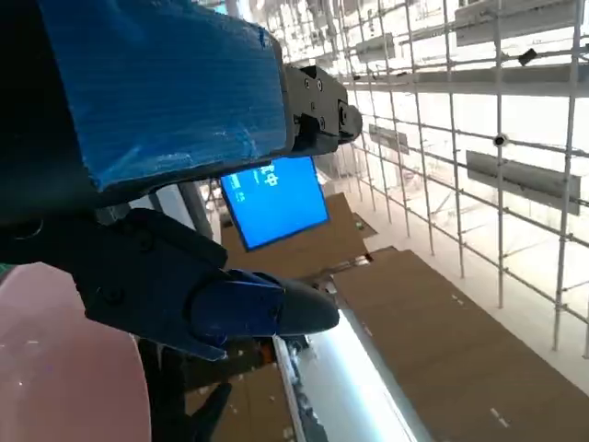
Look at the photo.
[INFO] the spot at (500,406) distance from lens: 1.85 metres
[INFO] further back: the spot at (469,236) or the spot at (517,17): the spot at (469,236)
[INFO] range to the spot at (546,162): 2.50 metres
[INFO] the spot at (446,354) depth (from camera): 2.19 metres
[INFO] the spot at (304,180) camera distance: 1.27 metres
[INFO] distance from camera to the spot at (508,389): 1.92 metres
